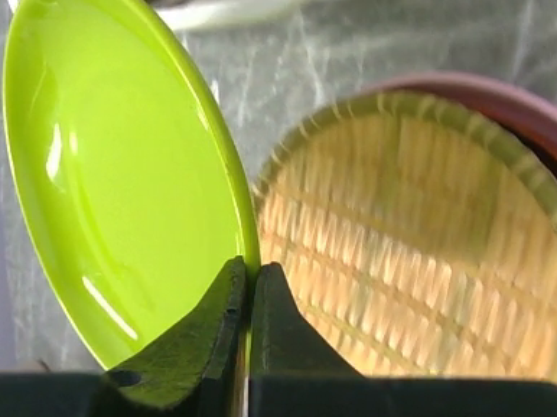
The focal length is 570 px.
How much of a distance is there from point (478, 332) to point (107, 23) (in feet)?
0.58

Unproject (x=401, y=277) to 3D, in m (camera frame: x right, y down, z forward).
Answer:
(0.055, 0.031, 0.252)

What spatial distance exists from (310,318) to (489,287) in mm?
96

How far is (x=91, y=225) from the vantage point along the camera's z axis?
9.23 inches

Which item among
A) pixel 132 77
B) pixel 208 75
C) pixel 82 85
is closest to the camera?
pixel 132 77

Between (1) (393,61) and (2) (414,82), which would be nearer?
(2) (414,82)

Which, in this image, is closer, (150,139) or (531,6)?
(150,139)

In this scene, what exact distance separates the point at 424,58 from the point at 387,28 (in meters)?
0.03

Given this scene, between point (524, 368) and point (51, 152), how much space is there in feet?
0.67

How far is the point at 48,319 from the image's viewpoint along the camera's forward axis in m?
0.66

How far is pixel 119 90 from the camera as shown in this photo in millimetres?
192

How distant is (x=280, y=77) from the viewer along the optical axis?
31.9cm

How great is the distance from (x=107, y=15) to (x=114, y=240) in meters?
0.09

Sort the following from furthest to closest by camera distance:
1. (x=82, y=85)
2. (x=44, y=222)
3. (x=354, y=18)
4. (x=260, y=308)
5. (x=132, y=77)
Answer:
(x=354, y=18), (x=44, y=222), (x=82, y=85), (x=132, y=77), (x=260, y=308)

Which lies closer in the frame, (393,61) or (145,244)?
(145,244)

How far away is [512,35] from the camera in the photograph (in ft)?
0.72

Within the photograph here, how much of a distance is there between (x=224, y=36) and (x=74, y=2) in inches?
7.08

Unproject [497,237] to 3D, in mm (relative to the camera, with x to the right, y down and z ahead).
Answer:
(82, 11, 212)

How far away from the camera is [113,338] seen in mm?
229

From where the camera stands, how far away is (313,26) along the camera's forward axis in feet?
0.97

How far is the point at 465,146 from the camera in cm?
21.1

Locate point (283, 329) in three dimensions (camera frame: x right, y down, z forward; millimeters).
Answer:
(1, 20, 96)

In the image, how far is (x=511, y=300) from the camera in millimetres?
212
